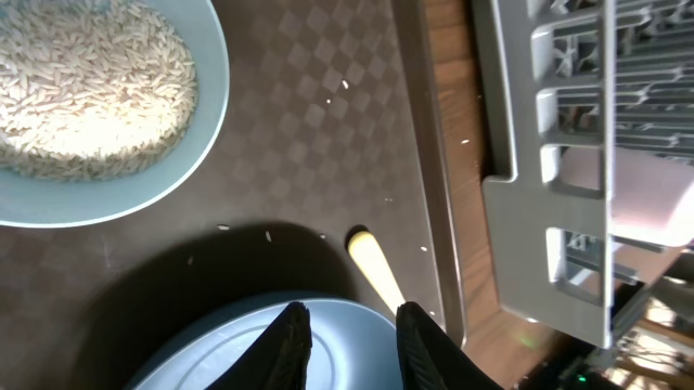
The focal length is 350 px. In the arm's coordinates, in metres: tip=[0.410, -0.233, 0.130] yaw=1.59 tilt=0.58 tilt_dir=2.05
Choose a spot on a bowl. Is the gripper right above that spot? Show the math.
Bowl: at (41, 204)
Spot straight below the gripper: (234, 210)
Error right in the image ≈ -0.080 m
Error up in the image ≈ 0.020 m
Image right, in the arm's axes = (cos(yaw), sin(yaw)) = (cos(1.59), sin(1.59)) = (-0.019, 1.000)
Image up, in the arm's axes = (-sin(yaw), cos(yaw)) = (-1.000, -0.019)
Move = error right × image right + error up × image up = -0.080 × (-0.019, 1.000) + 0.020 × (-1.000, -0.019) = (-0.018, -0.080) m
Goal = tip + move = (0.410, -0.233) + (-0.018, -0.080) = (0.392, -0.313) m
Distance to move = √((-0.018)² + (-0.080)²) = 0.082 m
Lined up (within 0.02 m)? 0.082 ≥ 0.02, so no
